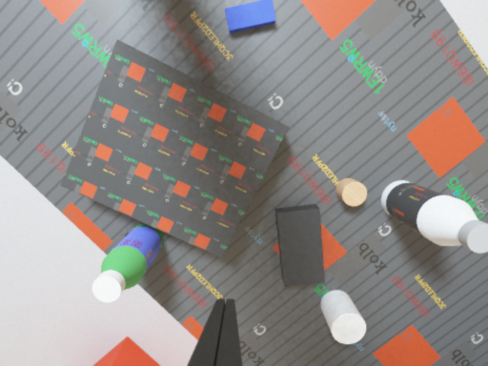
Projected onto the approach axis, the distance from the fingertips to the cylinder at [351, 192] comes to 11 inches.
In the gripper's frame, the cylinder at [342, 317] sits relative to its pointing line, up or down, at 8 inches down.
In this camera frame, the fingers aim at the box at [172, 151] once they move up.
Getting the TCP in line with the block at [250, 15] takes 0 inches right and 8 inches up.
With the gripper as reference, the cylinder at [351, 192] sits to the right.
